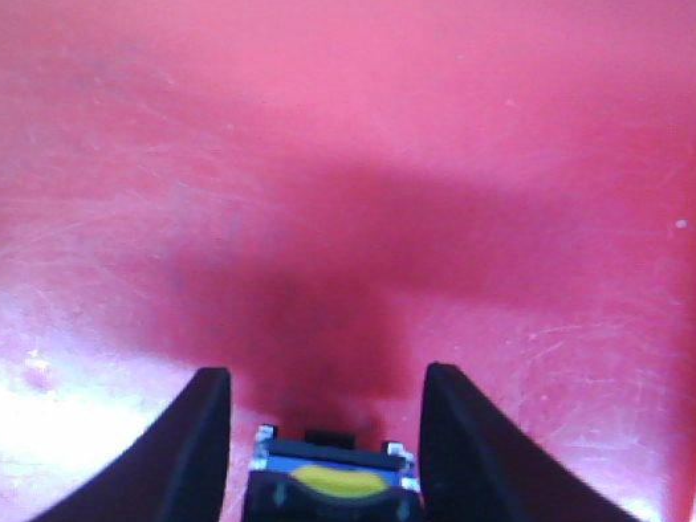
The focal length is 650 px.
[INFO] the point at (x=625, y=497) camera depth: 6in
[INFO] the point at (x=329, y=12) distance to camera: 5in
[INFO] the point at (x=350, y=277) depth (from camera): 6in
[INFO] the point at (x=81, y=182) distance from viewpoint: 5in
